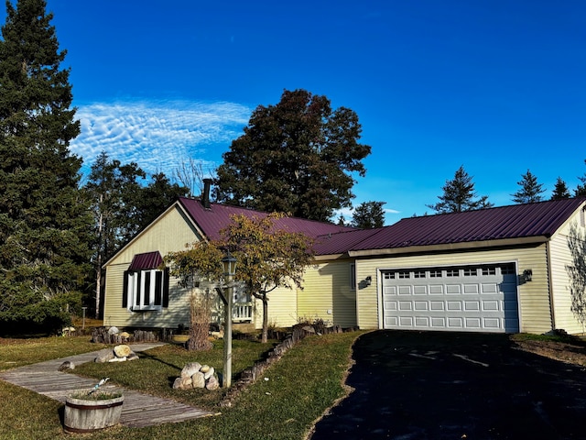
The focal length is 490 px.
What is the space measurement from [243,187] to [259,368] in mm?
28085

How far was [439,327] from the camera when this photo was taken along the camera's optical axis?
15.9 metres

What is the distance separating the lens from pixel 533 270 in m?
14.3

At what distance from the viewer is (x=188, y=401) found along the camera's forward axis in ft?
26.0

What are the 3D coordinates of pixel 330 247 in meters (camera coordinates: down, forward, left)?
(1.14, 20.81, -1.56)

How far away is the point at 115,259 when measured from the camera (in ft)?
76.8

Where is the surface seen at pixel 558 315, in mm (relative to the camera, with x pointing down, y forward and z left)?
(2728, 14070, -7558)

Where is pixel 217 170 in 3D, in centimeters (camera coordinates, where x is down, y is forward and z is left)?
(-381, 3838, 587)

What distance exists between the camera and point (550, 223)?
15008 millimetres

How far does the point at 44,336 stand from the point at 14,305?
3288 millimetres

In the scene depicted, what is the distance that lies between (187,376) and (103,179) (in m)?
33.0

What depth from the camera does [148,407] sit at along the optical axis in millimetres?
7598

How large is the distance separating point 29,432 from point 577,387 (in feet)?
26.9

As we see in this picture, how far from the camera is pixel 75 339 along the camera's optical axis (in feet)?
62.0

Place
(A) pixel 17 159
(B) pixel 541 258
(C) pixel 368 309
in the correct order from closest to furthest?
(B) pixel 541 258 < (C) pixel 368 309 < (A) pixel 17 159

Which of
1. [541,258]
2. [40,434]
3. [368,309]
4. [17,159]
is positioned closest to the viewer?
[40,434]

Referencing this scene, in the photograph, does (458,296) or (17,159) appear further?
(17,159)

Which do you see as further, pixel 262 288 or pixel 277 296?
pixel 277 296

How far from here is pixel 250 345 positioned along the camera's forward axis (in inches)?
571

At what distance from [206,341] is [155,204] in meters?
24.3

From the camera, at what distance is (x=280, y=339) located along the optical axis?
51.0 ft

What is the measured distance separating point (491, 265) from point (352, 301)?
5491mm

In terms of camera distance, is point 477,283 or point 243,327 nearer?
point 477,283
